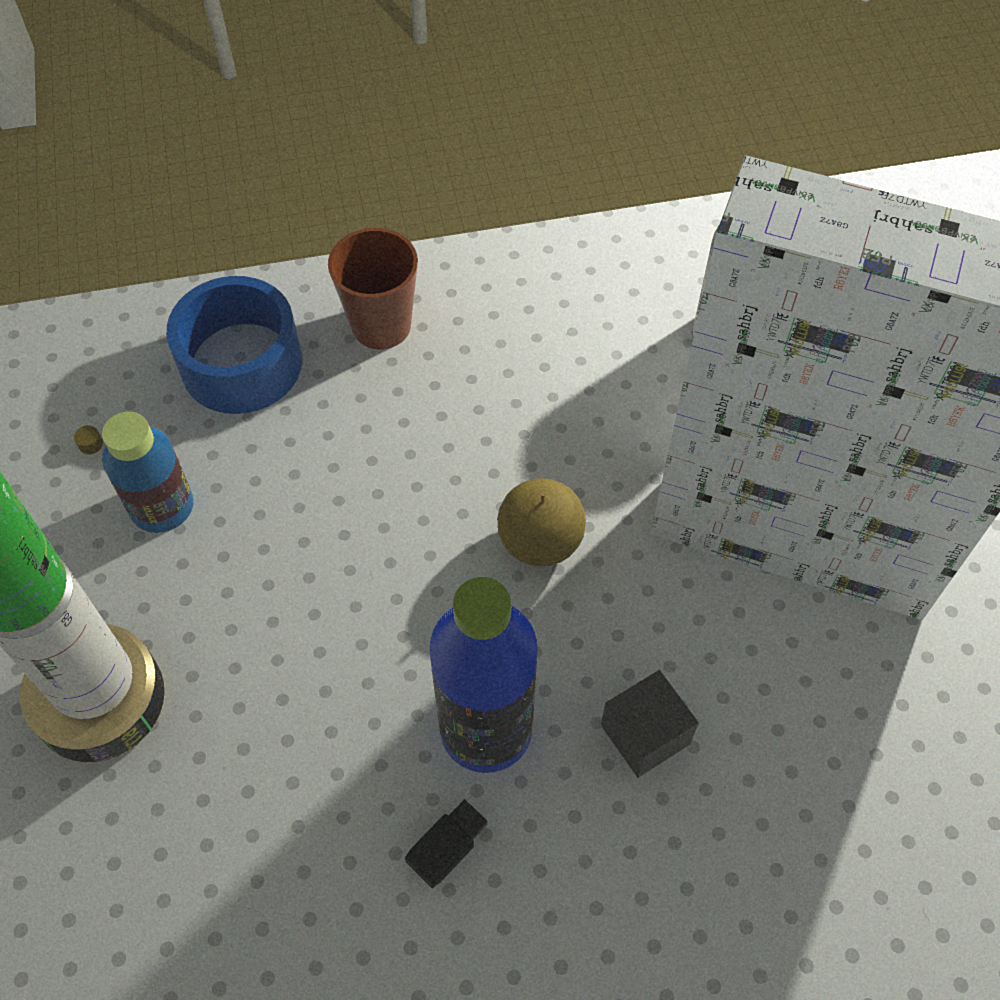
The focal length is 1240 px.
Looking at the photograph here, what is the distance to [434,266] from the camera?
998 mm

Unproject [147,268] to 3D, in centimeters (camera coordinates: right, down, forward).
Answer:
(-61.3, -40.3, 215.2)

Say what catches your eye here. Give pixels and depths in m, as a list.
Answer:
- cube [648, 723]: 0.763 m
- box [841, 390]: 0.670 m

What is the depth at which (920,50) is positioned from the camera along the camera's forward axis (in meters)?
2.42

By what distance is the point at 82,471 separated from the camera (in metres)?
0.90

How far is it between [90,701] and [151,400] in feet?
0.89

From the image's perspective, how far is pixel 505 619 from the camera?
25.03 inches

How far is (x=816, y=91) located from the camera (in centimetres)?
236.5

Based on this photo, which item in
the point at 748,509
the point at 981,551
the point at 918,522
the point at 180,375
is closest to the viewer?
the point at 918,522

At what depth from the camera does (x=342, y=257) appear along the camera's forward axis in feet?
3.02

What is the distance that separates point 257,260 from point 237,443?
4.335ft

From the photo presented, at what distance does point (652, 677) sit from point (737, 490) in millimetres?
131

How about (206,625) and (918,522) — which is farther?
(206,625)

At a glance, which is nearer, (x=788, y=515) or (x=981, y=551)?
(x=788, y=515)

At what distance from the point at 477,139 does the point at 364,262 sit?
1.45 m

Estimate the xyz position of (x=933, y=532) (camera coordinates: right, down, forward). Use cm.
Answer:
(26.3, 2.0, 75.1)

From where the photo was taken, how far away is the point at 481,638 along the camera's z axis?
2.104 ft

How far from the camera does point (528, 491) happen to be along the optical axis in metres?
0.83
